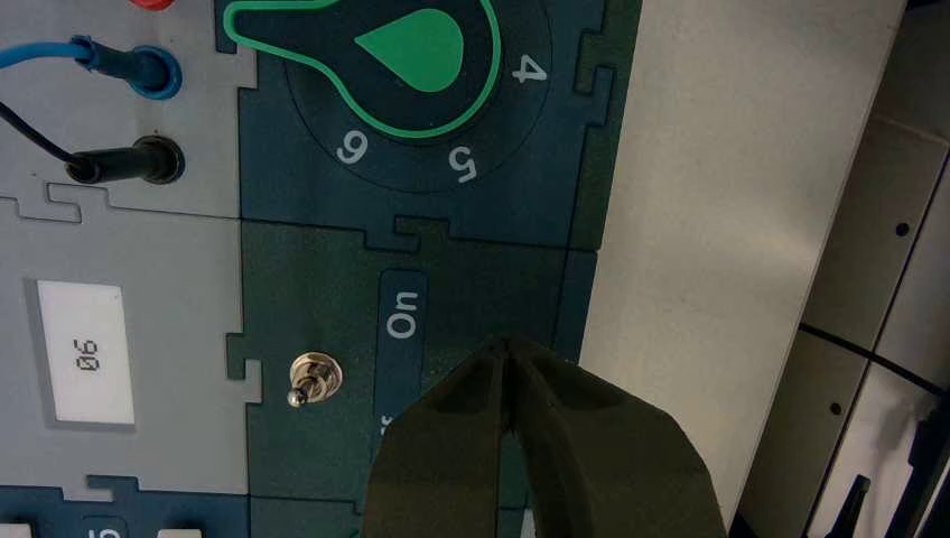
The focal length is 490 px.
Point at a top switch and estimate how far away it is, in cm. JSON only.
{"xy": [316, 380], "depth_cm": 15.4}
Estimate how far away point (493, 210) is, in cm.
14.8
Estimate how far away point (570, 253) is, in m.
0.154
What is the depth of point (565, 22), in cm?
13.4
